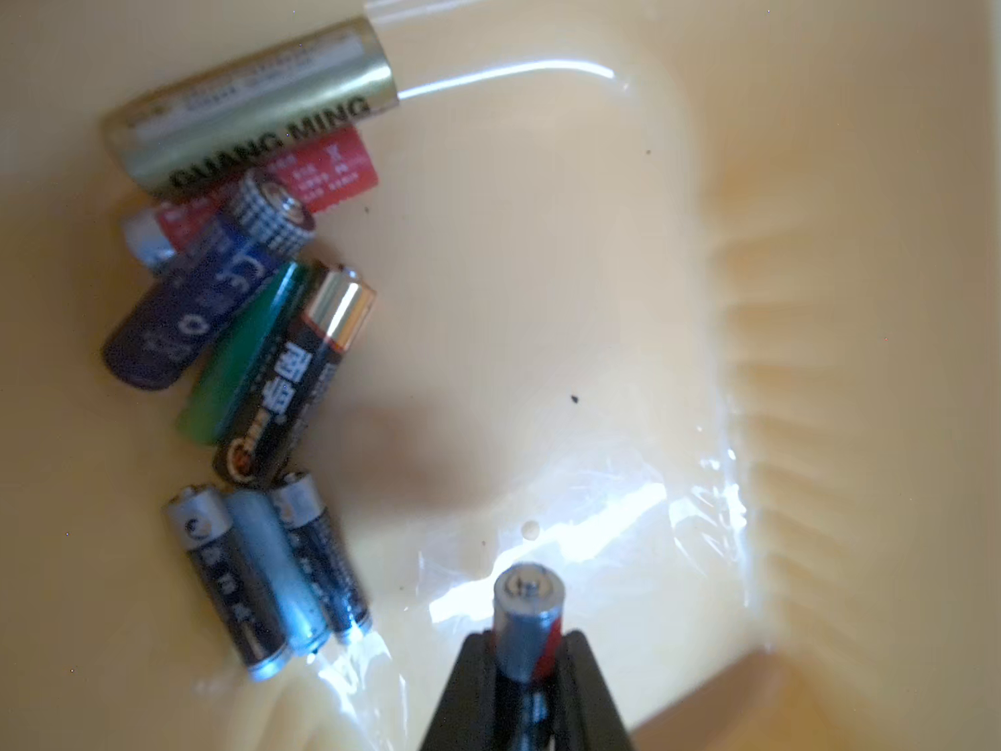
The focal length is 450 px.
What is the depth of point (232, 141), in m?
0.080
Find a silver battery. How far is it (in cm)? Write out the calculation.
Pixel: (214, 124)
Edge pixels: (121, 165), (385, 55)
Span in the image = sqrt((385 - 121)^2 + (165 - 55)^2) = 286 px
True span: about 4.9 cm
Distance = focal length * true span / span in the image = 450 * 4.9 / 286 = 7.7 cm
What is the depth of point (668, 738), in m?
0.155
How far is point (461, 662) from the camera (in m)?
0.084
